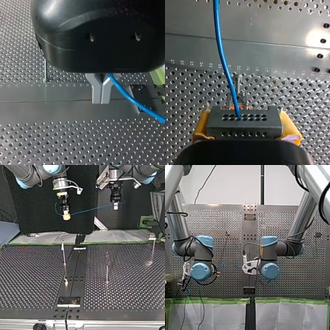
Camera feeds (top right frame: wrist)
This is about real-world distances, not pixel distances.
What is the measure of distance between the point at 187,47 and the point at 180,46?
0.046 ft

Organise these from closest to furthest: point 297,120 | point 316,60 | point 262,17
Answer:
point 262,17 → point 316,60 → point 297,120

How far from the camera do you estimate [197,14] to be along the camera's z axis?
409 millimetres

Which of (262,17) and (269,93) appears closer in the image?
(262,17)

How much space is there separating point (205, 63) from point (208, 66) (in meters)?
0.010

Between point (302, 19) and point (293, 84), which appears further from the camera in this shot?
point (293, 84)

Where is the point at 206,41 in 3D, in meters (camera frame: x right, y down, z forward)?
(-0.084, -0.083, 0.423)

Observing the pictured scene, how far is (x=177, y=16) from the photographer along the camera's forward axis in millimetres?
408

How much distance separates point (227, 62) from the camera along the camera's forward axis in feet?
1.435

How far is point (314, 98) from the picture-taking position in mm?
467

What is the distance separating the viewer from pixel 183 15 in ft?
1.338

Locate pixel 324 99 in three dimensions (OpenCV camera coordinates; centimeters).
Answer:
(17.1, 3.8, 46.9)

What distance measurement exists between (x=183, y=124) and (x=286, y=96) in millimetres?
246

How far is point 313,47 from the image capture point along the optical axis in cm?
43.8

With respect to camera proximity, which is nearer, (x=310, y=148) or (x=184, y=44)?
(x=184, y=44)

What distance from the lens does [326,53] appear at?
0.440 metres

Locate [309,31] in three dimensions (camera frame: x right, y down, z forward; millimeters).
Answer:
(126, -102, 427)

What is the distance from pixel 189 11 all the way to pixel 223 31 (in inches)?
2.93

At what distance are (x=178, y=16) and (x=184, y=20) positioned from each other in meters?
0.014

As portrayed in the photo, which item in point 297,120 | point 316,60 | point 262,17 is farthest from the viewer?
point 297,120

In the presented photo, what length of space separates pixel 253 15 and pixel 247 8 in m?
0.018

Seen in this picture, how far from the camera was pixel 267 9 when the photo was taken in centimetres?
41.1

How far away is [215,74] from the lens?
0.443 meters
